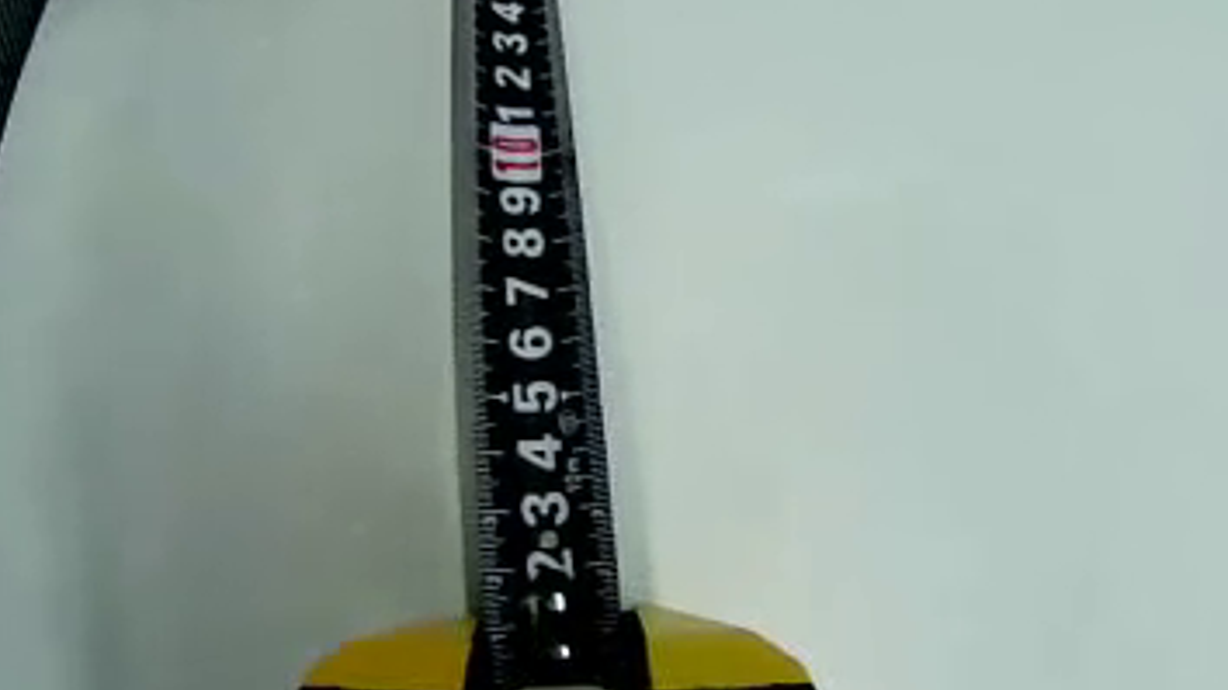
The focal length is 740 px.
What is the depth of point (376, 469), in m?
0.137
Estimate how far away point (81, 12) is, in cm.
19.1
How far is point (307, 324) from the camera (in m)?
0.148
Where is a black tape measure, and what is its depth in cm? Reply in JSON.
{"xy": [542, 511], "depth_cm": 11.9}
